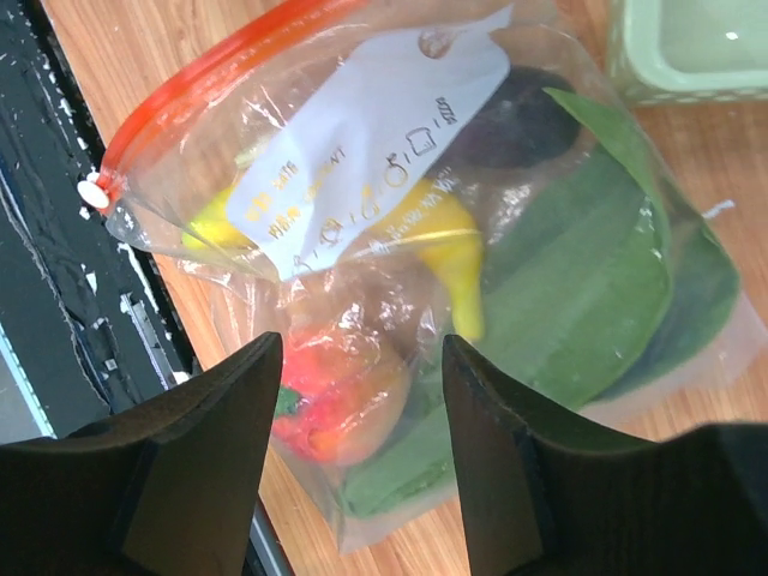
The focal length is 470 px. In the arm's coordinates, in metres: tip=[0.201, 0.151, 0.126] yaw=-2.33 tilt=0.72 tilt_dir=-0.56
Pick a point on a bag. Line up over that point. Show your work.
Bag: at (390, 174)
Where the gripper would land: (394, 300)
Error right in the picture ≈ 0.005 m
Error up in the picture ≈ 0.056 m
Picture right, in the arm's axes = (cos(yaw), sin(yaw)) = (cos(-2.33), sin(-2.33)) = (-0.688, -0.725)
Picture up, in the arm's axes = (-sin(yaw), cos(yaw)) = (0.725, -0.688)
Move = error right × picture right + error up × picture up = 0.005 × (-0.688, -0.725) + 0.056 × (0.725, -0.688) = (0.037, -0.042) m
New position = tip + move = (0.201, 0.151) + (0.037, -0.042) = (0.238, 0.109) m
Length of the move = √(0.037² + (-0.042)²) = 0.056 m
Lined up already (within 0.02 m)? 0.056 ≥ 0.02, so no
